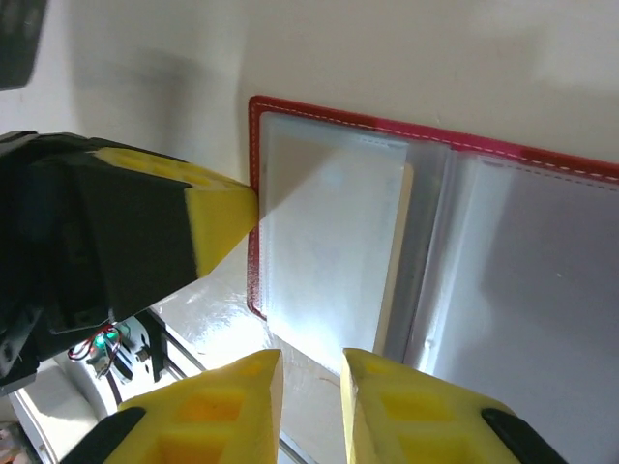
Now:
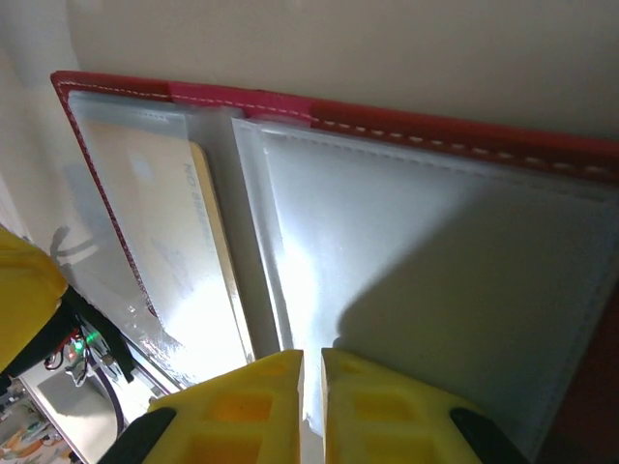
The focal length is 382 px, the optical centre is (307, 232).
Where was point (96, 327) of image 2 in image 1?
[141, 322]
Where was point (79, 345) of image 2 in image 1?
[101, 340]
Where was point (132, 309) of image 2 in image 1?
[204, 305]
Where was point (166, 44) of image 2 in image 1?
[405, 87]
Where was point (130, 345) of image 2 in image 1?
[170, 343]
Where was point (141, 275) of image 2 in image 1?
[270, 268]
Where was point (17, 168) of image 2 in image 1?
hidden
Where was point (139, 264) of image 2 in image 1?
[275, 257]
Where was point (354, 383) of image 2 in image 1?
on the gripper
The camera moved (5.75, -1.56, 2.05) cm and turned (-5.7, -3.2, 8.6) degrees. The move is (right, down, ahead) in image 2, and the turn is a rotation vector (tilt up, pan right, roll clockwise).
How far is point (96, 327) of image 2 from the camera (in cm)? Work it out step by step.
Match in image 1: (141, 322)
Lens distortion: small
Corrected for the turn = (141, 322) rotated by (5.7, 3.2, -8.6) degrees = (181, 302)
Shift in x = 181 − 96 = 85 px
Pixels from centre = 181 − 307 = -126 px
Depth = (focal length × move right − pixels from centre × move ahead) / shift = (382 × 5.75 − (-126) × 2.05) / 85 = (2196.5 − (-258.3)) / 85 = 2454.8 / 85 = 28.9 cm
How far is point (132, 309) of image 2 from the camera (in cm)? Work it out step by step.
Match in image 1: (204, 305)
Lens distortion: small
Corrected for the turn = (204, 305) rotated by (5.7, 3.2, -8.6) degrees = (237, 278)
Shift in x = 237 − 132 = 105 px
Pixels from centre = 237 − 307 = -70 px
Depth = (focal length × move right − pixels from centre × move ahead) / shift = (382 × 5.75 − (-70) × 2.05) / 105 = (2196.5 − (-143.5)) / 105 = 2340 / 105 = 22.3 cm
